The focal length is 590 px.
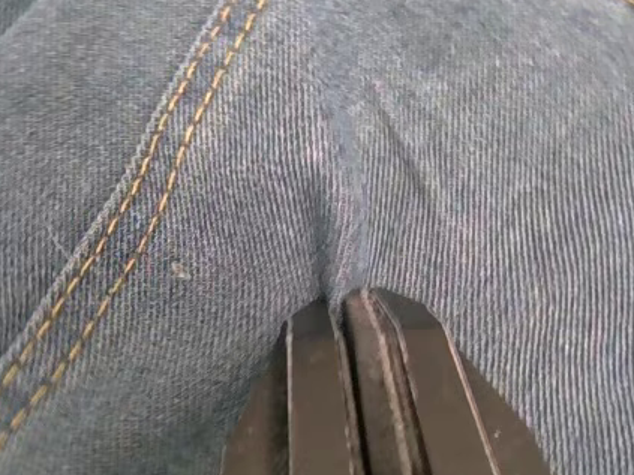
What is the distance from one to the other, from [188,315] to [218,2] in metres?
0.058

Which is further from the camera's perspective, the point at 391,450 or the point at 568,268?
the point at 568,268

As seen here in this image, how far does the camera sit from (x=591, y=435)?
0.087 meters

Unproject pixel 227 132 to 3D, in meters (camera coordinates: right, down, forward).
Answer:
(-0.016, -0.018, 0.102)

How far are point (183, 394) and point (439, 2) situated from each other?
8.6cm

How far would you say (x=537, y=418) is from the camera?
0.088m

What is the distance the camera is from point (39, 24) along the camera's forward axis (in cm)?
11.5

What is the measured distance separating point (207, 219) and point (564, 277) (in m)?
0.060

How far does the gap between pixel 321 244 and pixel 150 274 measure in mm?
28

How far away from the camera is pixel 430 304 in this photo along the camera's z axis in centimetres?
9.6

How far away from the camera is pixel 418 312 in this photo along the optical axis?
0.267ft

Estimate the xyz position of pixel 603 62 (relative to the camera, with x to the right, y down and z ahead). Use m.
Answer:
(0.052, -0.032, 0.108)

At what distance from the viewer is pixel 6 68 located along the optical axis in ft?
0.367

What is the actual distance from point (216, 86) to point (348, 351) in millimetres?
55

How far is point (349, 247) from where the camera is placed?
9.7 cm

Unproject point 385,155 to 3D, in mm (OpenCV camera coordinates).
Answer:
(12, -14, 105)

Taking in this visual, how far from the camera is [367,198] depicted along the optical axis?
0.102 m

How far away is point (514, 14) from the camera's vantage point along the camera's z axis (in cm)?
11.2

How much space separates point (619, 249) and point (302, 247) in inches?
2.08

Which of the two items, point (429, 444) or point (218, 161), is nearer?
point (429, 444)
